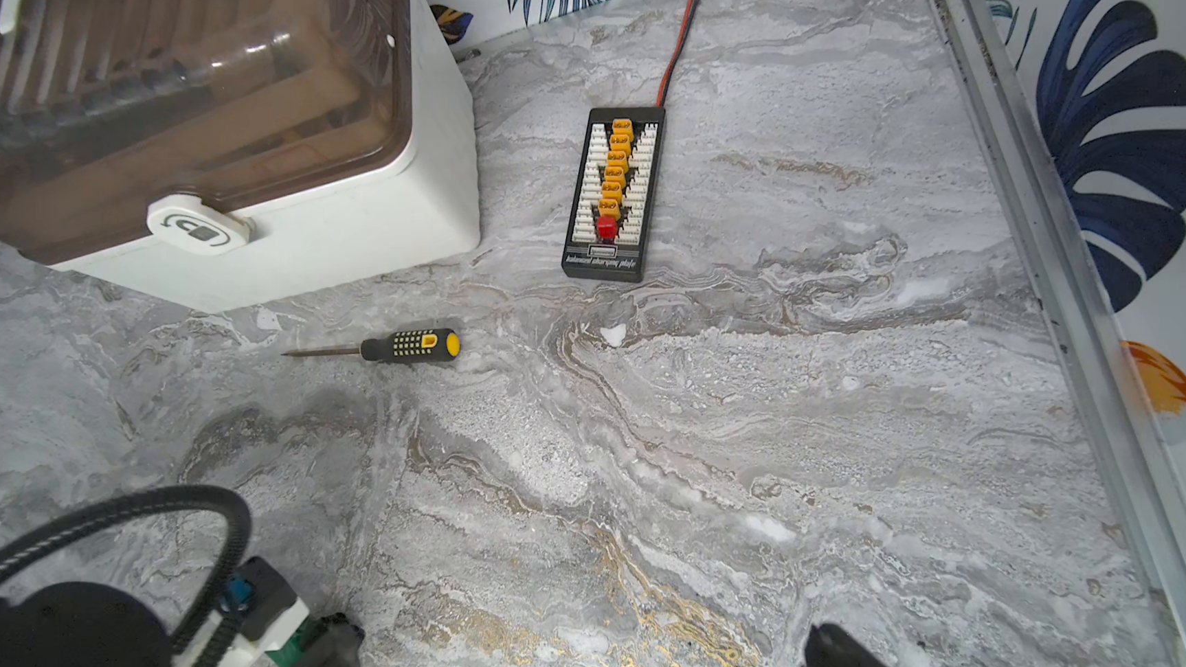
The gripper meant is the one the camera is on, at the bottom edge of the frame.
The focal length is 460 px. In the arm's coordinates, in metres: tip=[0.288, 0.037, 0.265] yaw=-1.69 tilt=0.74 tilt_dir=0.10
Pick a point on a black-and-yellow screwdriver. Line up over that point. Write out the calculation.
Black-and-yellow screwdriver: pixel (432, 343)
Going straight down, the gripper lands at: (659, 558)
Gap right in the picture ≈ -0.182 m
Gap up in the picture ≈ 0.157 m
Picture right, in the arm's axes = (cos(yaw), sin(yaw)) = (cos(-1.69), sin(-1.69)) = (-0.119, -0.993)
Picture up, in the arm's axes = (-sin(yaw), cos(yaw)) = (0.993, -0.119)
Move = gap right * picture right + gap up * picture up = -0.182 * (-0.119, -0.993) + 0.157 * (0.993, -0.119) = (0.178, 0.162) m
New position = tip + move = (0.288, 0.037) + (0.178, 0.162) = (0.466, 0.199) m
Length of the move = sqrt(0.178^2 + 0.162^2) = 0.241 m
Lined up before moving (within 0.02 m)? 0.241 >= 0.02, so no
